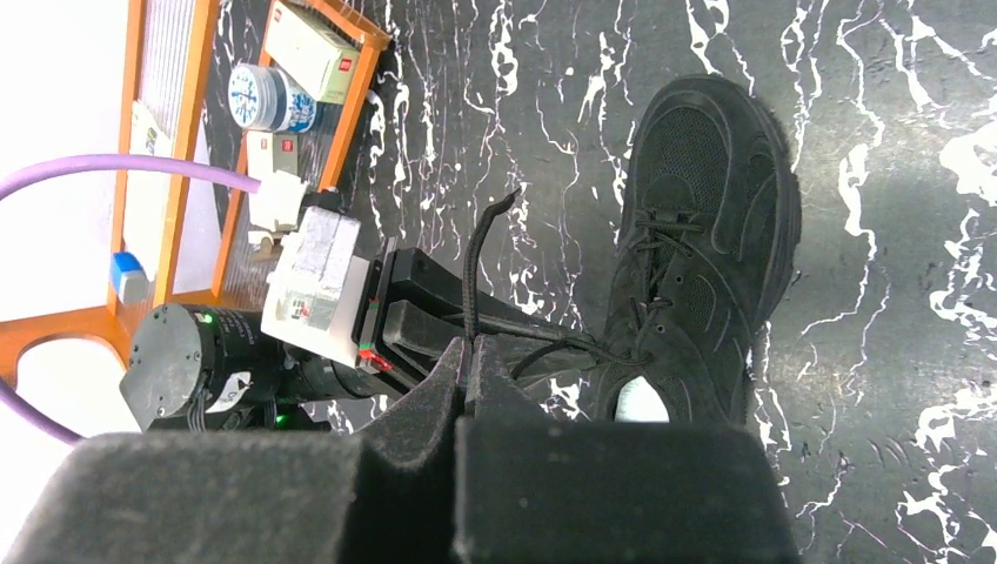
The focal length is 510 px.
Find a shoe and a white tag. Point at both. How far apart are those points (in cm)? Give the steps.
Shoe: at (711, 194), depth ~ 28.5 cm
White tag: at (240, 381), depth ~ 25.4 cm
Difference across the image ~ 26.8 cm
Depth difference = 28.5 - 25.4 = 3.1 cm
Total distance = sqrt(difference across the image**2 + depth difference**2) = sqrt(26.8**2 + 3.1**2) = 27.0 cm
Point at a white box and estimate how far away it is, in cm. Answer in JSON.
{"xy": [313, 53], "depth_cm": 49.8}
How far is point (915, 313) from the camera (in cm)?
29.0
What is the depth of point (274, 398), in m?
0.290
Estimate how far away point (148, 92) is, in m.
0.501
